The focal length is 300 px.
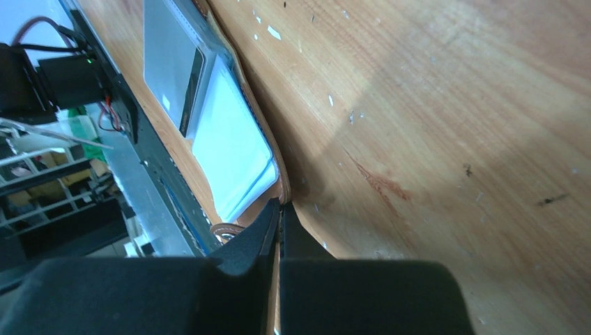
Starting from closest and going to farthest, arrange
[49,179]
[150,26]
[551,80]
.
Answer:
1. [551,80]
2. [150,26]
3. [49,179]

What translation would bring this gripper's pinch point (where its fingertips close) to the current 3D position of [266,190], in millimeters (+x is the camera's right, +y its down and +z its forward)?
(-8, -7, 6)

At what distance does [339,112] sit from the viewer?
110 millimetres

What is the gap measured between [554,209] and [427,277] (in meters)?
0.060

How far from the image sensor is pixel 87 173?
13.795 ft

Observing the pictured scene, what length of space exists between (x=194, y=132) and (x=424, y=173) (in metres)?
0.149

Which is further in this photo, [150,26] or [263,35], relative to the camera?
[150,26]

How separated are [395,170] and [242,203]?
0.100 meters

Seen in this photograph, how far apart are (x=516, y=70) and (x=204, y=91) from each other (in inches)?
5.45

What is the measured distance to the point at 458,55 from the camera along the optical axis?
7.3cm

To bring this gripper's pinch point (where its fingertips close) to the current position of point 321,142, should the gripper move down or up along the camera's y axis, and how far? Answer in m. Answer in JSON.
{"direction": "up", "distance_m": 0.029}

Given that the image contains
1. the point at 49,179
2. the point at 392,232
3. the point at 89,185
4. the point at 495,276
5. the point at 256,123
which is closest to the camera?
the point at 495,276

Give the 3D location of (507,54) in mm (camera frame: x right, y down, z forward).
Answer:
(47, -25, 66)

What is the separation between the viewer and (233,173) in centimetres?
17.1

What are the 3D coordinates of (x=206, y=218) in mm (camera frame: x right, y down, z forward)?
(-85, 52, 296)

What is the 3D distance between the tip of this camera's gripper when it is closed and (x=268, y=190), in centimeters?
1.2

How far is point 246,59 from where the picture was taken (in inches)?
5.62

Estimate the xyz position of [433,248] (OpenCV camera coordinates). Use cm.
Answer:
(4.7, 2.7, 10.0)

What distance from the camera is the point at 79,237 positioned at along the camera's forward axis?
371.6cm

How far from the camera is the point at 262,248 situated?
0.085 metres

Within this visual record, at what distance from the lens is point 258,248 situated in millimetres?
84

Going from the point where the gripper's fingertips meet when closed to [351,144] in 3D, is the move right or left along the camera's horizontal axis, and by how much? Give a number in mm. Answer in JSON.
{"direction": "right", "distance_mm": 28}

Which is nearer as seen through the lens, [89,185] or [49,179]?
[49,179]

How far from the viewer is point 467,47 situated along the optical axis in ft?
0.233

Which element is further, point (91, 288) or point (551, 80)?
point (551, 80)

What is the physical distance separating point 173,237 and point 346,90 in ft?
1.398

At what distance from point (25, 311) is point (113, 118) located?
479mm
